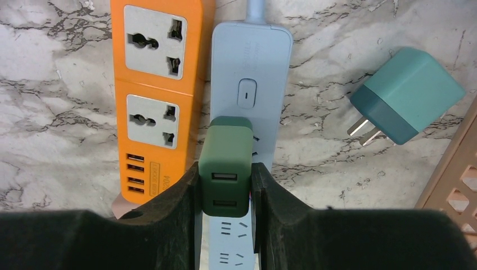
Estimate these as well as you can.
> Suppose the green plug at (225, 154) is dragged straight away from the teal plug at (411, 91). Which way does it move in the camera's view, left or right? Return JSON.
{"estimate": "left"}
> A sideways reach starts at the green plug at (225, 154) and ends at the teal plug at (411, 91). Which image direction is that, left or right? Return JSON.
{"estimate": "right"}
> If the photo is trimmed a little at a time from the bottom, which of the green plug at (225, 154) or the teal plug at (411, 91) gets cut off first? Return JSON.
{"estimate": "the green plug"}
